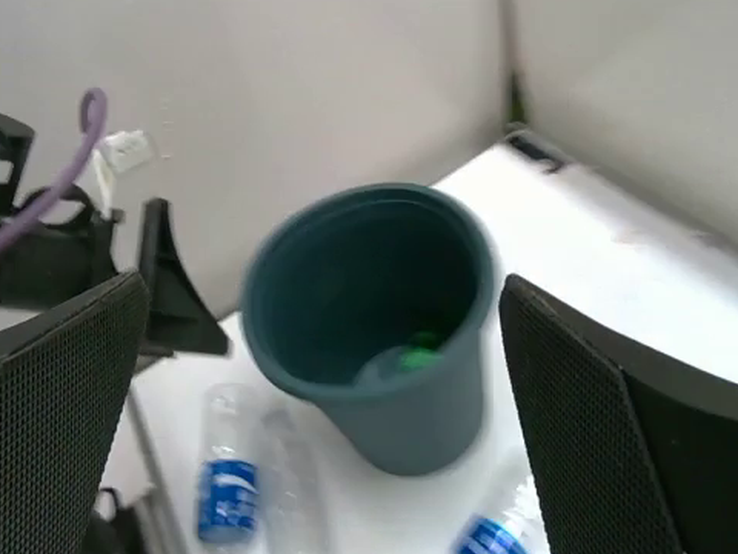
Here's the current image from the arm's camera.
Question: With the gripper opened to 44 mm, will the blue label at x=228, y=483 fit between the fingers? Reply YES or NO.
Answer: NO

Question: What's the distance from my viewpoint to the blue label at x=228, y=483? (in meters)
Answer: 0.627 m

